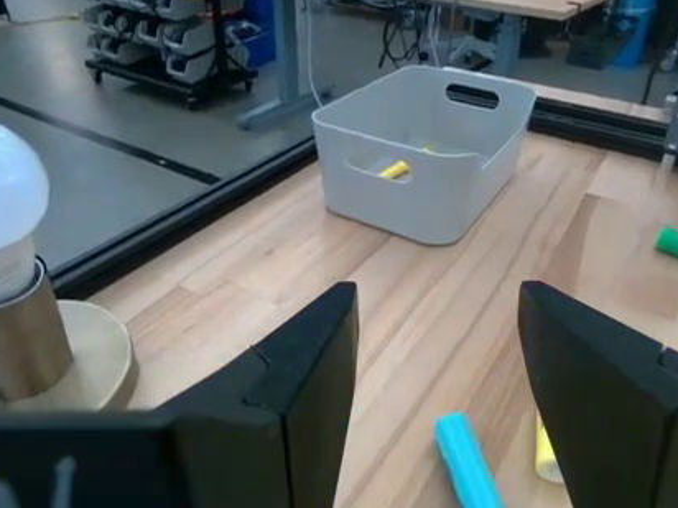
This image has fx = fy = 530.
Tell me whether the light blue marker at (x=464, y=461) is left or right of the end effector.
right
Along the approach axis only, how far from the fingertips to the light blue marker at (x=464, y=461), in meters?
roughly 0.095 meters
